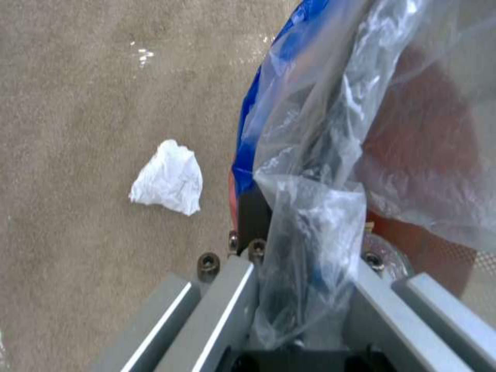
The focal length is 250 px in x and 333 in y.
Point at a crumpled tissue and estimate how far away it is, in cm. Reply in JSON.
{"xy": [168, 177], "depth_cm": 39.6}
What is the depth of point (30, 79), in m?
0.353
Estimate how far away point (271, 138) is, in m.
0.115
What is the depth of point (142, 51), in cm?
41.5
